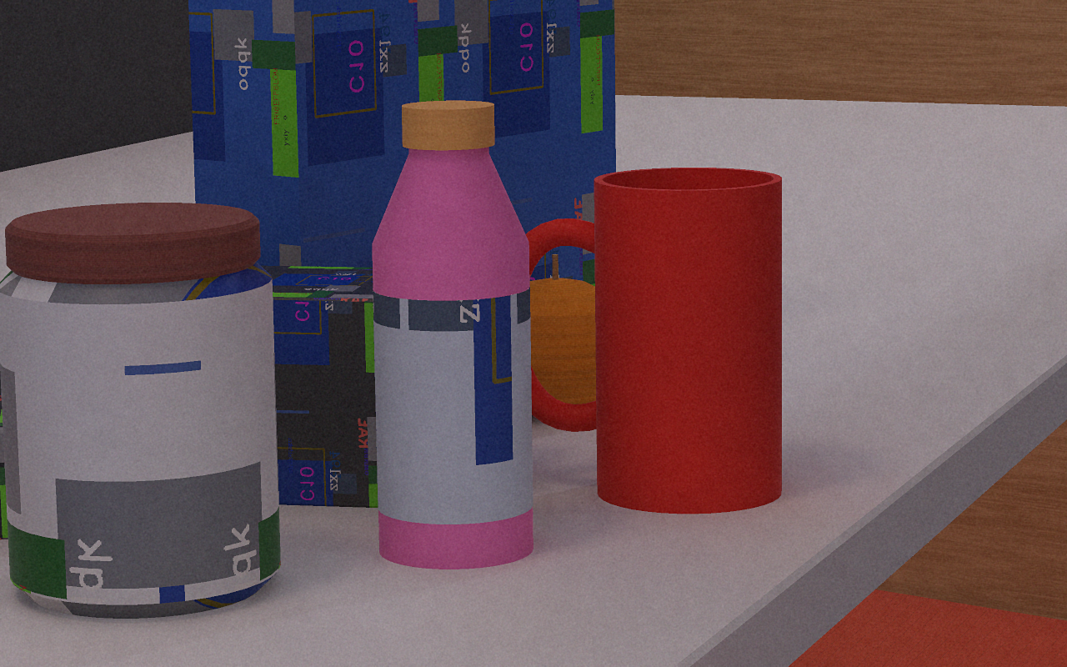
1. please estimate depth for the bottle at (452, 351)
A: 92.5 cm B: 133.3 cm C: 192.2 cm D: 64.2 cm
A: 92.5 cm
2. What is the range offset of point (329, 426) behind the jar at (138, 408)?
A: 39.6 cm B: 63.9 cm C: 24.5 cm D: 15.2 cm
D: 15.2 cm
3. So how far away from us is point (1030, 144) in this picture?
A: 461.5 cm B: 210.5 cm
B: 210.5 cm
